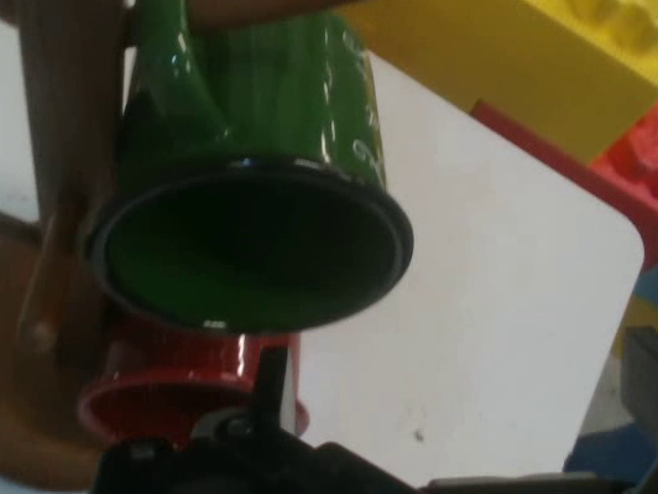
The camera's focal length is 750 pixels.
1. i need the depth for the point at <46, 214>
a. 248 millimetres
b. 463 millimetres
a. 248 millimetres
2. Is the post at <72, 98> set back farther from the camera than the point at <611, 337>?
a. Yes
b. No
b. No
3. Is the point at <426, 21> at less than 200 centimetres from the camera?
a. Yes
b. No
a. Yes
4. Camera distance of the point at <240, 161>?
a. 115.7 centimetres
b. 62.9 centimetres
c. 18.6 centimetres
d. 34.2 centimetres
c. 18.6 centimetres
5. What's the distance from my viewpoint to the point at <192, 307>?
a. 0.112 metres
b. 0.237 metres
b. 0.237 metres
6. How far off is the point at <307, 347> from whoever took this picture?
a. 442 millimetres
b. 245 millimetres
a. 442 millimetres
